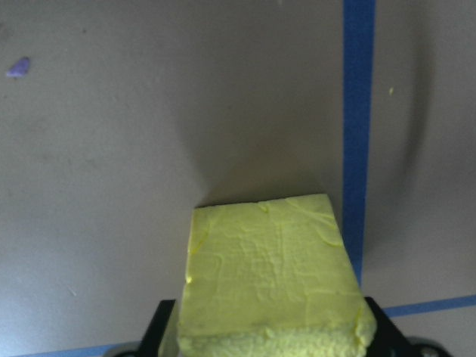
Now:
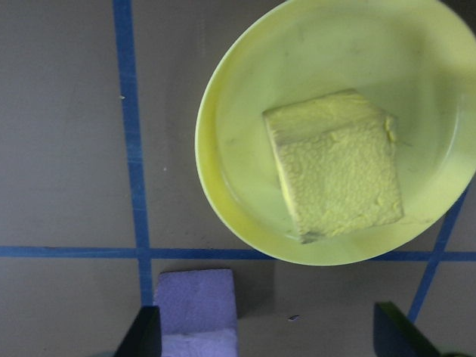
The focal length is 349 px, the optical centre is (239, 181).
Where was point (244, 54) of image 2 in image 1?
out of view
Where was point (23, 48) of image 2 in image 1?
out of view
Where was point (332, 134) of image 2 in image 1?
moved
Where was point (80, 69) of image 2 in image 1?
out of view
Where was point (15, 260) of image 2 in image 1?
out of view
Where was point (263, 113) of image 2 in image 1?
moved
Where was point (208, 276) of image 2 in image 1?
out of view
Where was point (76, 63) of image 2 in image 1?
out of view
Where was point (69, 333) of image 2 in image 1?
out of view
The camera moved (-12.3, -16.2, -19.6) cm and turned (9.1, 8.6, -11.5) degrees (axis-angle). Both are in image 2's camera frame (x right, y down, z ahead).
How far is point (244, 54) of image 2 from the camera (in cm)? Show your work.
Match in image 1: out of view, so can't triangulate
Depth ~ 20.5 cm
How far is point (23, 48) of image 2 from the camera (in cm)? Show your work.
Match in image 1: out of view, so can't triangulate
Depth ~ 20.1 cm
